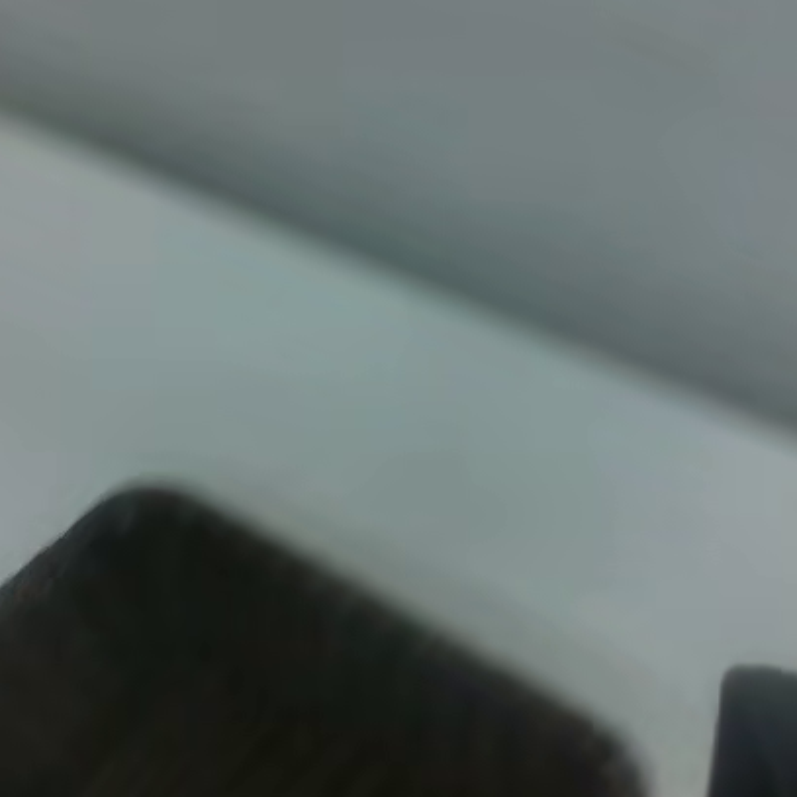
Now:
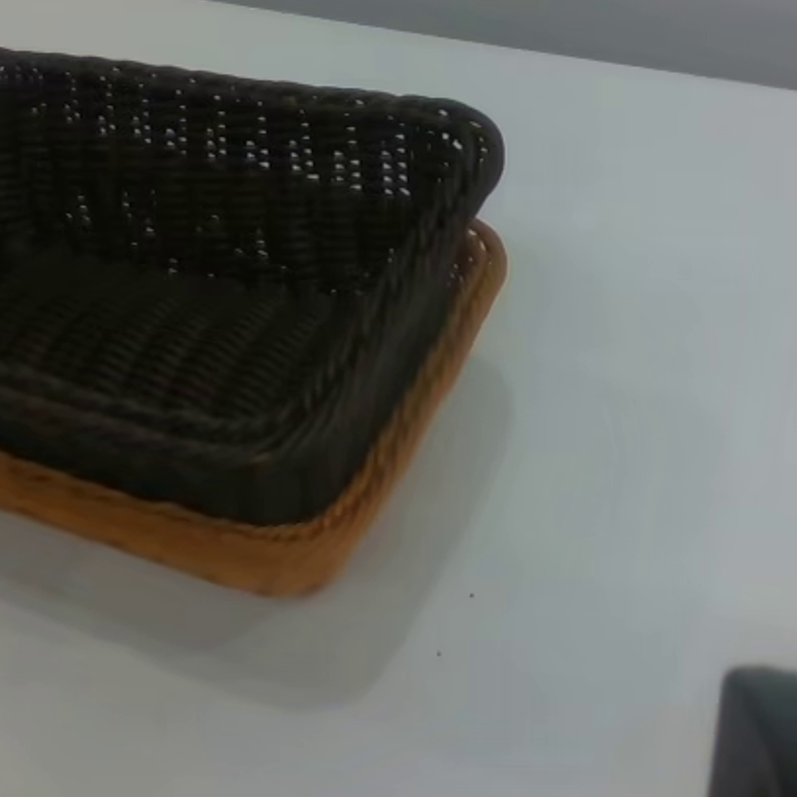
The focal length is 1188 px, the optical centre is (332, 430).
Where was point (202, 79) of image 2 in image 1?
[394, 618]
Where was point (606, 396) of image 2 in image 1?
out of view
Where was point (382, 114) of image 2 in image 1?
[571, 732]
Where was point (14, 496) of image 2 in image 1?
out of view
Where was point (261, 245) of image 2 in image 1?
[437, 754]
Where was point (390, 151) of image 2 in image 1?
[575, 759]
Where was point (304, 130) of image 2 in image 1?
[492, 704]
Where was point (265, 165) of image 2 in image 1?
[449, 708]
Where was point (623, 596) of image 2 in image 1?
out of view
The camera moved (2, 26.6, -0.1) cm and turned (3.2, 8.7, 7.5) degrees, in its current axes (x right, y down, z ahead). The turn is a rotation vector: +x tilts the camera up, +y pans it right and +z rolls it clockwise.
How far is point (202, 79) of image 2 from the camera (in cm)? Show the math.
In image 1: (394, 618)
Lens distortion: small
With the camera's turn undone = (394, 618) rotated by (-3.2, -8.7, -7.5) degrees = (242, 689)
Disparity in y = 689 - 79 = 610 px
Pixels from centre = 689 - 430 = 259 px
Depth = (focal length * move down - pixels from centre * move ahead) / disparity = (1188 * 26.6 - 259 * (-0.1)) / 610 = (31600.8 - (-25.9)) / 610 = 31626.7 / 610 = 51.8 cm
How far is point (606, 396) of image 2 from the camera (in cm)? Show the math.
In image 1: out of view, so can't triangulate
Depth: about 54.0 cm
